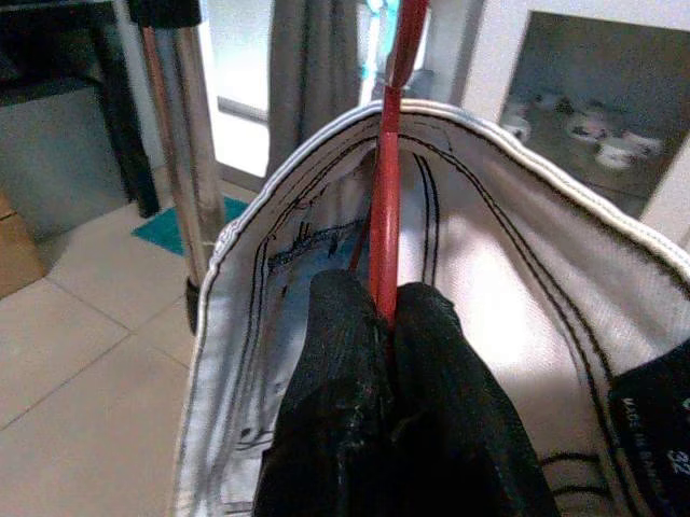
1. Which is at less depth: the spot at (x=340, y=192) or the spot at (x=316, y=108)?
the spot at (x=340, y=192)
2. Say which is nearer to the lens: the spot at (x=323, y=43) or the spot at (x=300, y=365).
the spot at (x=300, y=365)
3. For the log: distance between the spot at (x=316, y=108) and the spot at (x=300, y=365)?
39.1 in
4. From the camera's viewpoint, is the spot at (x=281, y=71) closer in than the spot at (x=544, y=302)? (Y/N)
N
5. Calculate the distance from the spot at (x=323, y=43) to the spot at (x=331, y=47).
0.7 in
